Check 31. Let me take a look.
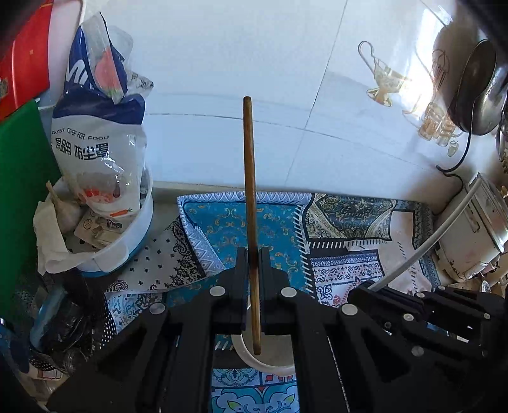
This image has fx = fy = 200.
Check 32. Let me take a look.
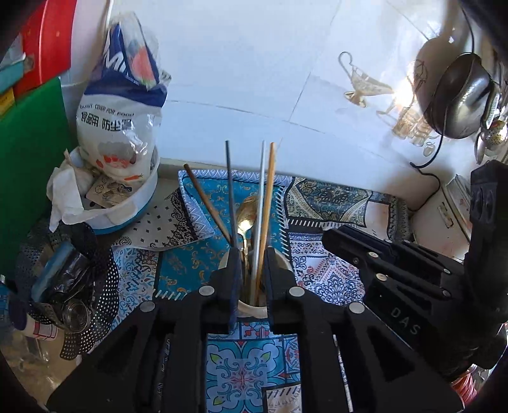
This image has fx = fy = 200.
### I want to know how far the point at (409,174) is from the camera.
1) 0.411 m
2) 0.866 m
1

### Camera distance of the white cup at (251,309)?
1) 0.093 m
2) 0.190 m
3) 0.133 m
2

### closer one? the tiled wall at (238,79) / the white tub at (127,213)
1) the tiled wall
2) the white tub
2

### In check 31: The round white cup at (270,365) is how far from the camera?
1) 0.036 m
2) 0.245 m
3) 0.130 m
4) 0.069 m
3

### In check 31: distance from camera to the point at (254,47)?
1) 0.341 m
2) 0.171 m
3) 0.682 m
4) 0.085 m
2

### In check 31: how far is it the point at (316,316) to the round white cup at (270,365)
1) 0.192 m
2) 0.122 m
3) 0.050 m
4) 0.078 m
2

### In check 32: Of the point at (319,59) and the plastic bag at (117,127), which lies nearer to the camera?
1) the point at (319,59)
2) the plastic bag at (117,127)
2

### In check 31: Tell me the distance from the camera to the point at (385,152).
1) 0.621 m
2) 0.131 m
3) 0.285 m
3

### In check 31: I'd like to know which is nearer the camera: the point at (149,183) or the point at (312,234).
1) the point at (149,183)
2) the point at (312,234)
1

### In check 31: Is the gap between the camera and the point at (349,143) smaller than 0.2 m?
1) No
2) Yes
1

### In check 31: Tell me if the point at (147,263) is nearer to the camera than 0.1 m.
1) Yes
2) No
2

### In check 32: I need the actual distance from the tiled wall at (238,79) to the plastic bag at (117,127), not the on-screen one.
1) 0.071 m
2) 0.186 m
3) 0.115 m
2

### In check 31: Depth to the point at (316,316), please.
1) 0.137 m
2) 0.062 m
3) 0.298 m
2

